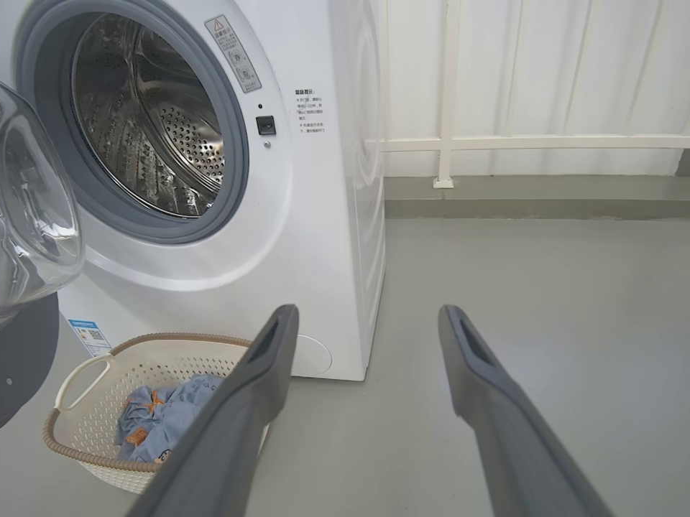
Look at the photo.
1. Find the real distance, not the image one, between the spot at pixel <645, 194> and the spot at pixel <660, 202>.
about 2.1 inches
2. What depth would a depth sensor at the camera report for the spot at pixel <47, 163>?
about 15.1 inches
3. Distance of the spot at pixel <389, 325> from the lens?
about 30.1 inches
4. Give me the range from the camera to the spot at pixel <660, 202>.
about 41.5 inches
